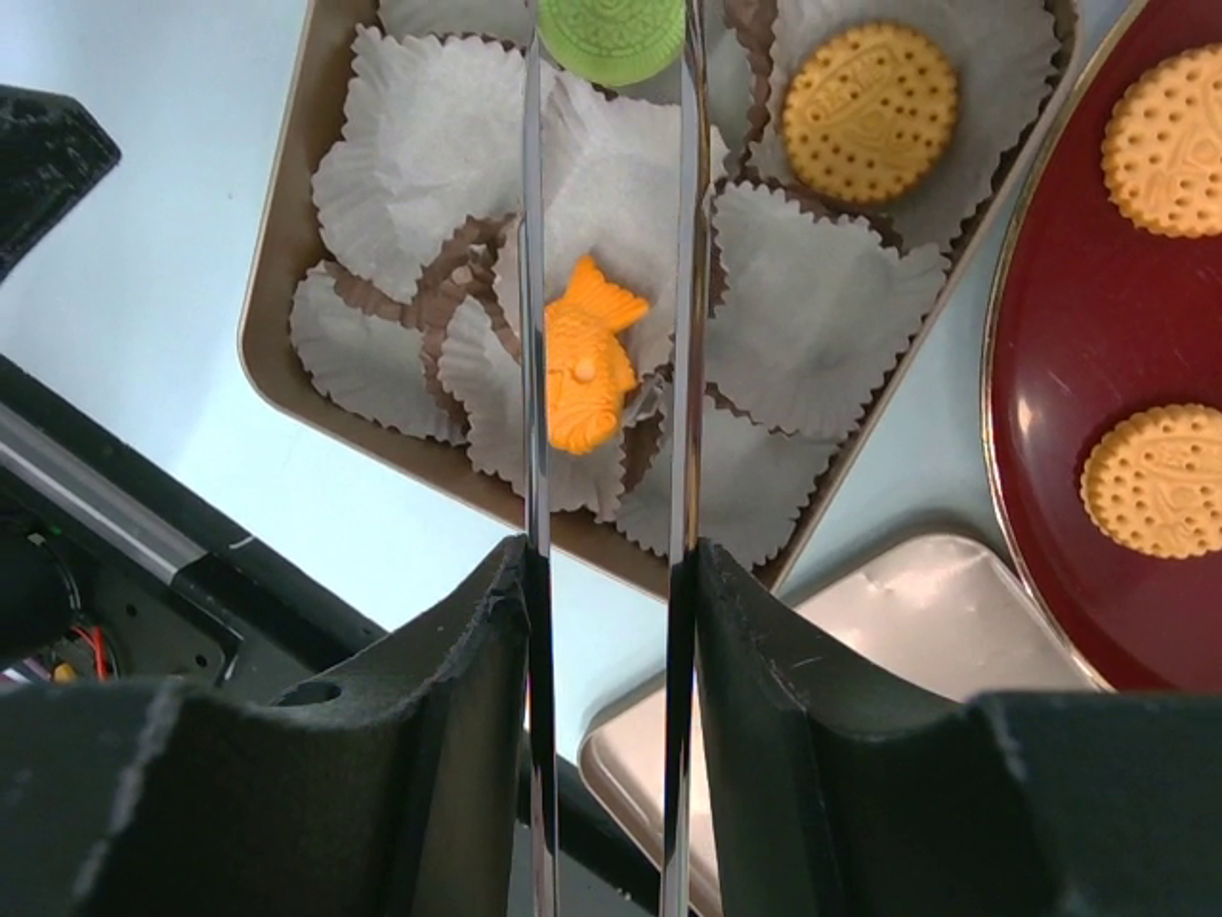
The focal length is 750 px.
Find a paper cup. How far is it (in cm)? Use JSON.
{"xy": [358, 358], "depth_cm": 25.9}
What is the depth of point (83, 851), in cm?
3.1
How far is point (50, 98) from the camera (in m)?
0.126
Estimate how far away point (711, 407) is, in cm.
23.4
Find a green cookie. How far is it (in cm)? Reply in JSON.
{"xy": [617, 42], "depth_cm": 15.4}
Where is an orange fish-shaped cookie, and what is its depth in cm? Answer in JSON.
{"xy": [592, 377], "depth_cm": 23.8}
